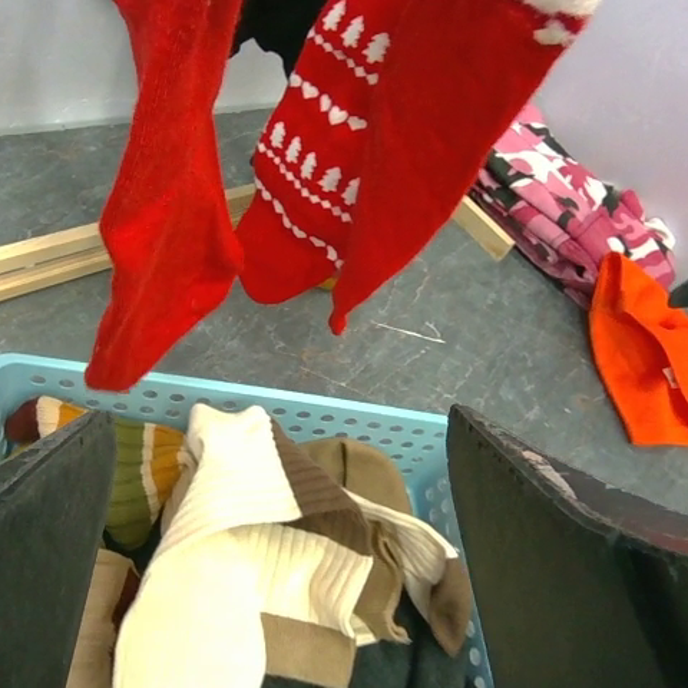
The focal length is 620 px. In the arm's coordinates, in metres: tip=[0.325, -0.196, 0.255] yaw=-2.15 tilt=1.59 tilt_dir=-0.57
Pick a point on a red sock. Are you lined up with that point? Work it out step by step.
Red sock: pixel (165, 225)
Spot straight below the gripper: (184, 618)
Offset right in the picture ≈ -0.035 m
Offset up in the picture ≈ 0.050 m
Picture right, in the arm's axes = (cos(yaw), sin(yaw)) = (cos(-2.15), sin(-2.15)) = (-0.547, -0.837)
Picture up, in the arm's axes = (-sin(yaw), cos(yaw)) = (0.837, -0.547)
Move = offset right × picture right + offset up × picture up = -0.035 × (-0.547, -0.837) + 0.050 × (0.837, -0.547) = (0.061, 0.002) m
Goal = tip + move = (0.325, -0.196) + (0.061, 0.002) = (0.386, -0.194) m
Distance to move = √(0.061² + 0.002²) = 0.061 m
Lined up (within 0.02 m)? 0.061 ≥ 0.02, so no
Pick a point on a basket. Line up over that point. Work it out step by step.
Basket: pixel (13, 379)
Spot straight below the gripper: (184, 618)
Offset right in the picture ≈ -0.100 m
Offset up in the picture ≈ 0.114 m
Picture right, in the arm's axes = (cos(yaw), sin(yaw)) = (cos(-2.15), sin(-2.15)) = (-0.547, -0.837)
Picture up, in the arm's axes = (-sin(yaw), cos(yaw)) = (0.837, -0.547)
Move = offset right × picture right + offset up × picture up = -0.100 × (-0.547, -0.837) + 0.114 × (0.837, -0.547) = (0.150, 0.021) m
Goal = tip + move = (0.325, -0.196) + (0.150, 0.021) = (0.475, -0.175) m
Distance to move = √(0.150² + 0.021²) = 0.151 m
Lined up already (within 0.02 m)? 0.151 ≥ 0.02, so no
